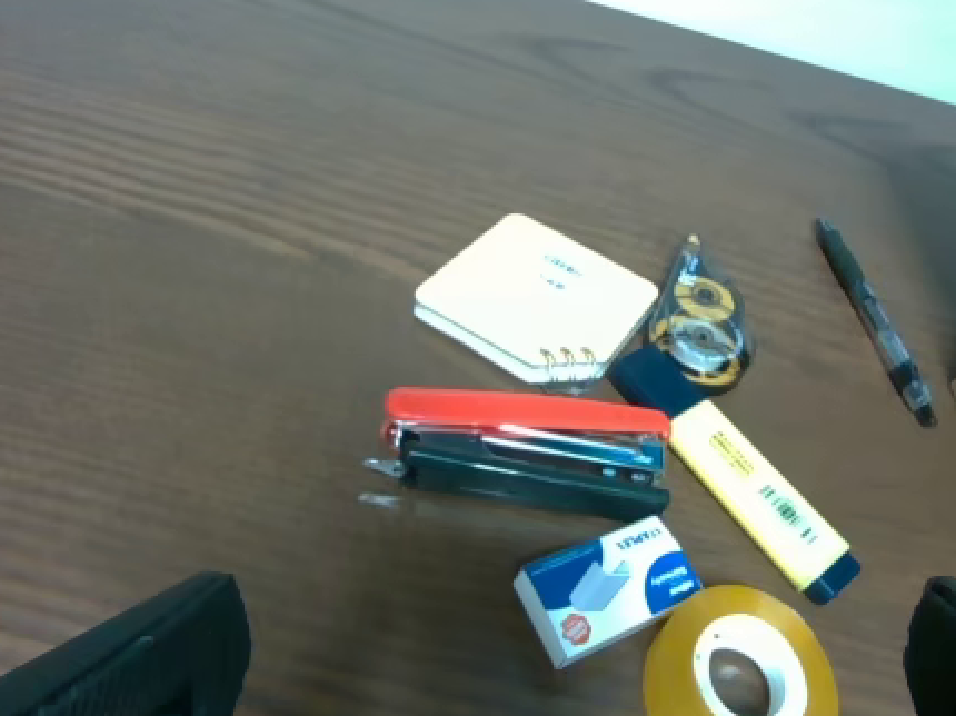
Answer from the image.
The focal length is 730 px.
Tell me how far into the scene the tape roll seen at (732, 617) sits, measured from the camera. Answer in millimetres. 222 millimetres.
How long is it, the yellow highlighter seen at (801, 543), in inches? 4.5 inches.
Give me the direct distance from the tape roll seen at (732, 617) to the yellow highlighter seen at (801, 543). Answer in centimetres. 4.4 centimetres.
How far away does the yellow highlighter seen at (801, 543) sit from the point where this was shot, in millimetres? 250 millimetres.
